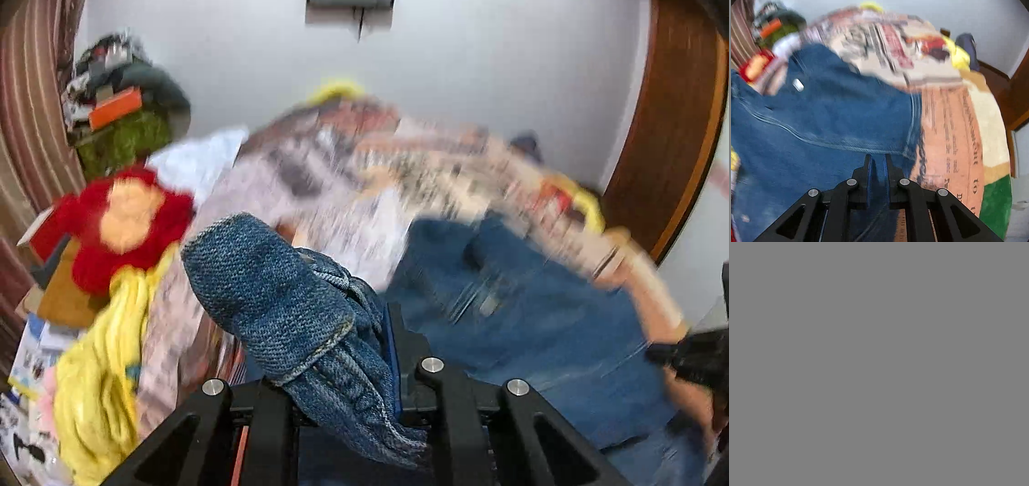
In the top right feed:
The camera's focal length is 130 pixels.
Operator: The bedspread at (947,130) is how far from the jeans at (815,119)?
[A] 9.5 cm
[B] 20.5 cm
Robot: B
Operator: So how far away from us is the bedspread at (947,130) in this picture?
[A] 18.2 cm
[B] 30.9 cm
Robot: A
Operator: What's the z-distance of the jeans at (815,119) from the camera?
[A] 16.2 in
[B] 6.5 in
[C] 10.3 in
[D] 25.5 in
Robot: B
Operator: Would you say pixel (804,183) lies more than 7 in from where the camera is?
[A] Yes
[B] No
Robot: B
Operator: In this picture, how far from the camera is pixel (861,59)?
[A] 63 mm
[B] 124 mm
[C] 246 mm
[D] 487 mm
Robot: C
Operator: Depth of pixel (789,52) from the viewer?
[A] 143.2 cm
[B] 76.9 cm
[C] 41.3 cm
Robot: C
